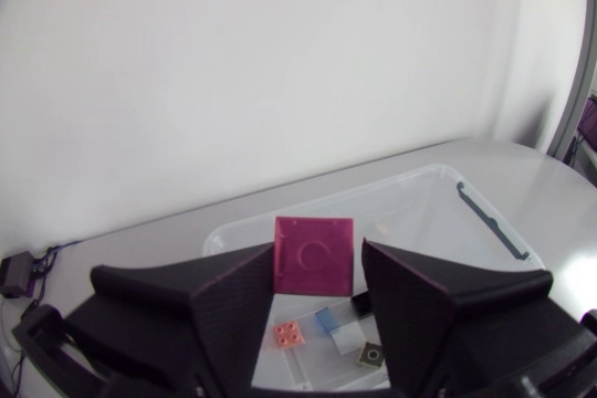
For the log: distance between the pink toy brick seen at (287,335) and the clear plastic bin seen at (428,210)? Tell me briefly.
Estimated: 9.5 inches.

